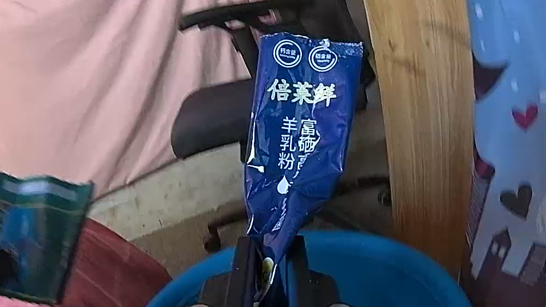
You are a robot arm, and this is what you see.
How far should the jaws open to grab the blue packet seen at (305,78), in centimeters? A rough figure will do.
Approx. 4 centimetres
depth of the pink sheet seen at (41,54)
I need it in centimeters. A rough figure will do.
Approx. 94 centimetres
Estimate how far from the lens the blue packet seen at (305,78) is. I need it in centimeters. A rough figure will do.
Approx. 12 centimetres
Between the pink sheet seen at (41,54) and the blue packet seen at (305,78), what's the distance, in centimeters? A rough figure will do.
Approx. 121 centimetres
